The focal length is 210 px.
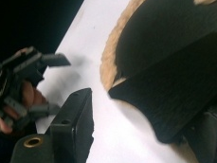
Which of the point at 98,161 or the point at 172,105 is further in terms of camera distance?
the point at 98,161

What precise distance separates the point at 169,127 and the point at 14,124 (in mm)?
269

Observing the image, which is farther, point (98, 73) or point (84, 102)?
point (98, 73)

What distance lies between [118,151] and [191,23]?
0.406 ft

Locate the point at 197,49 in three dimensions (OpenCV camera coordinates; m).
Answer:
(0.049, -0.018, 0.111)

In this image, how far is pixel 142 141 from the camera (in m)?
0.163

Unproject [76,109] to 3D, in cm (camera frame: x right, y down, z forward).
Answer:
(-1.3, 1.1, 8.3)

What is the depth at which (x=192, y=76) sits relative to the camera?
0.093m

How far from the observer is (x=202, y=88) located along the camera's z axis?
0.085 meters

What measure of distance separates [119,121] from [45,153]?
0.138 meters

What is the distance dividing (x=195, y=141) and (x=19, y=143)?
0.068 m

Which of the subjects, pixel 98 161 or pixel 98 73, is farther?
pixel 98 73

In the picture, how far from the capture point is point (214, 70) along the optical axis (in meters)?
0.089

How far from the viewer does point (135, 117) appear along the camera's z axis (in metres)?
0.182

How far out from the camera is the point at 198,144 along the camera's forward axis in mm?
81

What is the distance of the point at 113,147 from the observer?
0.622ft

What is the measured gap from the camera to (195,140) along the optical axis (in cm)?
8.4
